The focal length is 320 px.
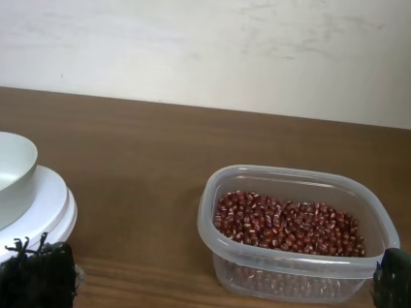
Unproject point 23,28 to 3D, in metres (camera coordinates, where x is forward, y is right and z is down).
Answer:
(0.592, -0.330, -0.230)

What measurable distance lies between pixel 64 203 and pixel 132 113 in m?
0.30

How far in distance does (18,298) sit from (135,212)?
0.29 meters

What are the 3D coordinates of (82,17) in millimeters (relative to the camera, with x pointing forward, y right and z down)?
(570, -218, -245)

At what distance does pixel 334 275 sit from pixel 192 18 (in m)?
0.47

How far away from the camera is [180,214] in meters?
0.36

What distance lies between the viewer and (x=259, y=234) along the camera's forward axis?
266 mm

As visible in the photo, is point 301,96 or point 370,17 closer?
point 370,17

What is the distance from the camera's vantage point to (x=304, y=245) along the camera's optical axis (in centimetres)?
26.0

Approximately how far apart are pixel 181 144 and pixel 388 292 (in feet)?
1.39

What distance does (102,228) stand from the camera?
0.34 m

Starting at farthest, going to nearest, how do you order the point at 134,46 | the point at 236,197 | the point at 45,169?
the point at 134,46 → the point at 45,169 → the point at 236,197

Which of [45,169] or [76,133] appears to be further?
[76,133]

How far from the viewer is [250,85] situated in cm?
59.3

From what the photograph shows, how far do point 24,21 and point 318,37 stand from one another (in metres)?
0.53

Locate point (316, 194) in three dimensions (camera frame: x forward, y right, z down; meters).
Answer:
(0.309, 0.112, 0.040)

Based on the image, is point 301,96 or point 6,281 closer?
point 6,281

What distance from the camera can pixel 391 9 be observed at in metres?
0.50

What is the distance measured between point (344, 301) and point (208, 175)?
225 mm

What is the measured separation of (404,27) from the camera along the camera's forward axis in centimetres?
50.8

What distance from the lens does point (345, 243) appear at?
0.886 ft

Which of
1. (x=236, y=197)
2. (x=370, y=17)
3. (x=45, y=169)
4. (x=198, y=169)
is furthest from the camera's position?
(x=370, y=17)

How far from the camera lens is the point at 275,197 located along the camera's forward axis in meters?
0.32
